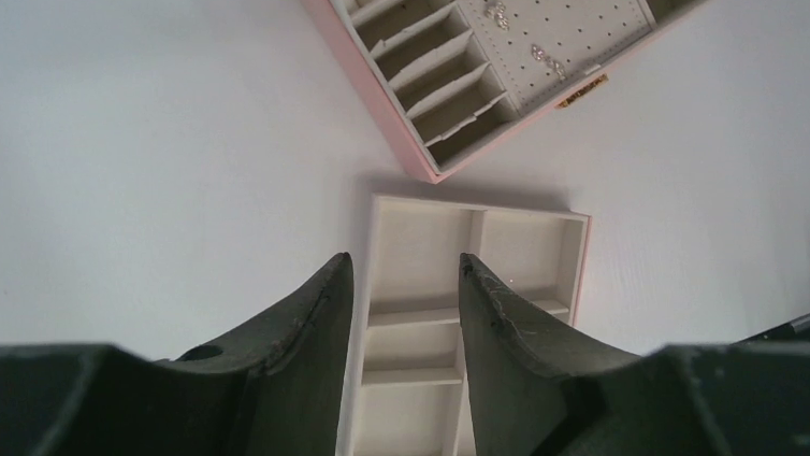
**Verify: TCP axis passes within 1.8 centimetres of the box at x=459, y=79. Yes or no?**
no

**In the approach direction, what's the distance between the fingertips and the box at x=459, y=79? No need to be exact. Spell it out.**
fifteen centimetres

